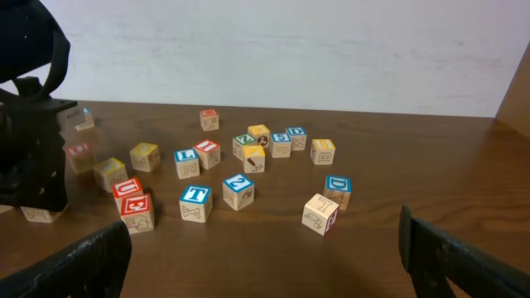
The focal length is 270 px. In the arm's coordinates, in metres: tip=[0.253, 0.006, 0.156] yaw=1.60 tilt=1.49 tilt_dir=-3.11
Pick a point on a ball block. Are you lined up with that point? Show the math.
Ball block: pixel (195, 202)
Going straight down, the gripper lands: below the image
Offset right in the image ~ -0.074 m
Offset up in the image ~ 0.169 m
Image right, in the arm's axes = (cos(yaw), sin(yaw)) = (cos(1.60), sin(1.60)) = (-0.029, 1.000)
Image up, in the arm's axes = (-sin(yaw), cos(yaw)) = (-1.000, -0.029)
Move = offset right * image right + offset up * image up = -0.074 * (-0.029, 1.000) + 0.169 * (-1.000, -0.029) = (-0.167, -0.079) m
Goal = tip + move = (0.253, 0.006) + (-0.167, -0.079) = (0.086, -0.073) m
Distance to move = sqrt((-0.167)**2 + (-0.079)**2) = 0.185 m
Lined up (within 0.02 m)? 0.185 >= 0.02, so no
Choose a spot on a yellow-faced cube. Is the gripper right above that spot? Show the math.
Yellow-faced cube: pixel (144, 152)
Going straight down, the gripper lands: below the image
Offset right in the image ~ -0.168 m
Offset up in the image ~ 0.265 m
Image right, in the arm's axes = (cos(yaw), sin(yaw)) = (cos(1.60), sin(1.60)) = (-0.029, 1.000)
Image up, in the arm's axes = (-sin(yaw), cos(yaw)) = (-1.000, -0.029)
Move = offset right * image right + offset up * image up = -0.168 * (-0.029, 1.000) + 0.265 * (-1.000, -0.029) = (-0.260, -0.176) m
Goal = tip + move = (0.253, 0.006) + (-0.260, -0.176) = (-0.007, -0.170) m
Distance to move = sqrt((-0.260)**2 + (-0.176)**2) = 0.314 m
Lined up (within 0.02 m)? 0.314 >= 0.02, so no
